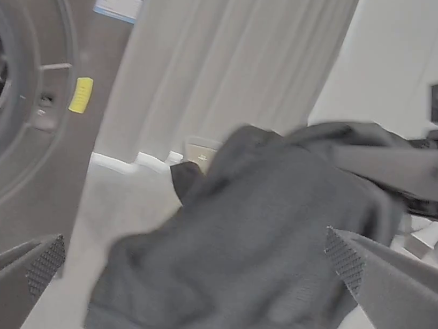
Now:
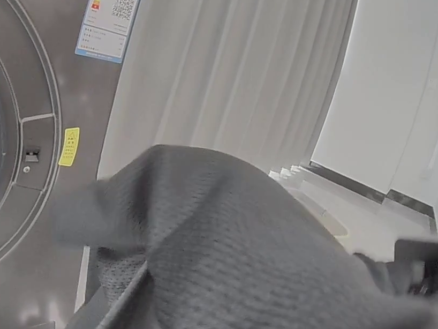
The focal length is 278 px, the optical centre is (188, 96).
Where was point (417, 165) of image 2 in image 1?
hidden
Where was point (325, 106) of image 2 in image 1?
[320, 88]
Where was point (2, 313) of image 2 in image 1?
[4, 248]
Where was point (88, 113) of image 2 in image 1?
[101, 66]
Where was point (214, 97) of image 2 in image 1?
[213, 66]
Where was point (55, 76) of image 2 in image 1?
[75, 30]
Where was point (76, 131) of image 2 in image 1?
[89, 81]
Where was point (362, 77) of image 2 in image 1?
[360, 63]
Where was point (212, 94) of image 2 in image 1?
[212, 62]
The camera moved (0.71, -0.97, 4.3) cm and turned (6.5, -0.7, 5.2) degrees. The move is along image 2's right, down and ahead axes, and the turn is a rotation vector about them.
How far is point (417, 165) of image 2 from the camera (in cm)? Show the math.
Match in image 1: hidden, so can't triangulate
Depth ≈ 181.9 cm
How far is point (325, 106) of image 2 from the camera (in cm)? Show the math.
Match in image 1: (320, 88)
Lens distortion: too large to triangulate
Depth ≈ 217.2 cm
